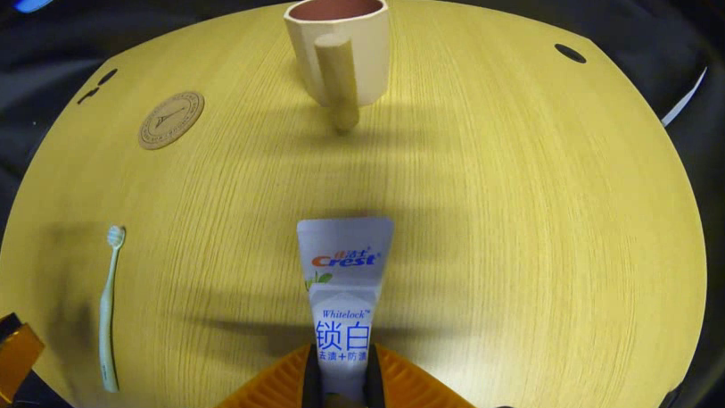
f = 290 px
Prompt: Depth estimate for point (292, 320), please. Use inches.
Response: about 6.5 in

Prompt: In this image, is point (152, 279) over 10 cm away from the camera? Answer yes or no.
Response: yes

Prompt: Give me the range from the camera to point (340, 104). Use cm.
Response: about 20.2 cm

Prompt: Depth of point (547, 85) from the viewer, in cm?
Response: about 26.4 cm

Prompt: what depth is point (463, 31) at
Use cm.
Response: about 31.5 cm

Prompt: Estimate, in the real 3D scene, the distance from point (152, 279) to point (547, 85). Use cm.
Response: about 46.3 cm

